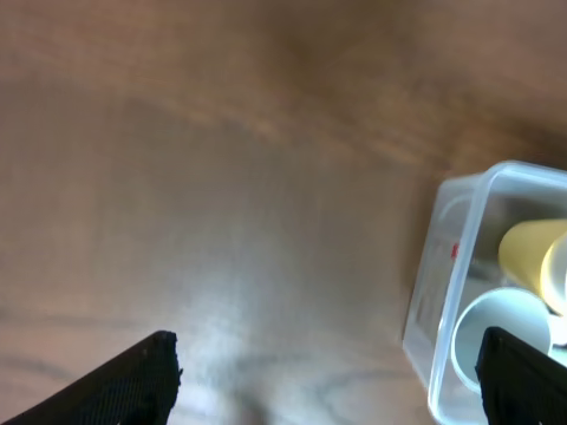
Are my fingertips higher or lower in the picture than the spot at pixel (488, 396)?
higher
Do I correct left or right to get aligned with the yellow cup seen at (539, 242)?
right
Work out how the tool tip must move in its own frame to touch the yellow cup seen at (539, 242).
right: 0.166 m; down: 0.075 m; forward: 0.179 m
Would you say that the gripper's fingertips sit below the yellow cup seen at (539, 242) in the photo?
yes
